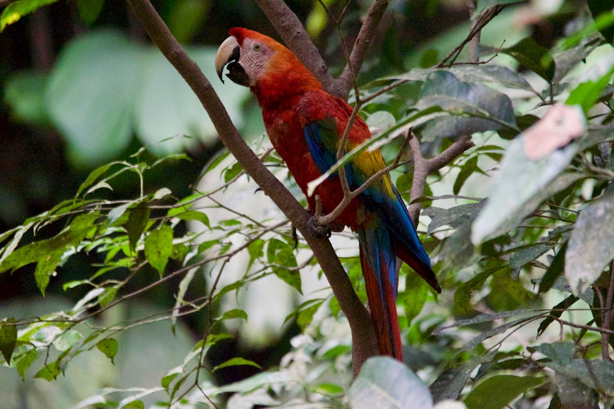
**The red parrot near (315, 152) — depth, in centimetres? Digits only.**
185.2

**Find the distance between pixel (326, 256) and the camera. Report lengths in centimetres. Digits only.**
152.1

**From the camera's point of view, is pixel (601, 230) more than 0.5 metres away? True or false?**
True.

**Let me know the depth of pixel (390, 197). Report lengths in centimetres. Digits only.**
176.7

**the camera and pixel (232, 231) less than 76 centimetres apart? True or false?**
False.

